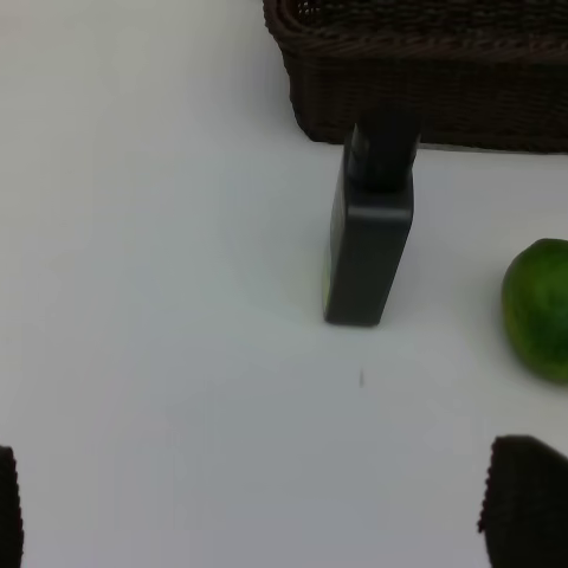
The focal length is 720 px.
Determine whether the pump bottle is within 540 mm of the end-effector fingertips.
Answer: Yes.
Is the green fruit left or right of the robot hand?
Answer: Right.
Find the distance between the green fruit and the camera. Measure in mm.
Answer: 381 mm.
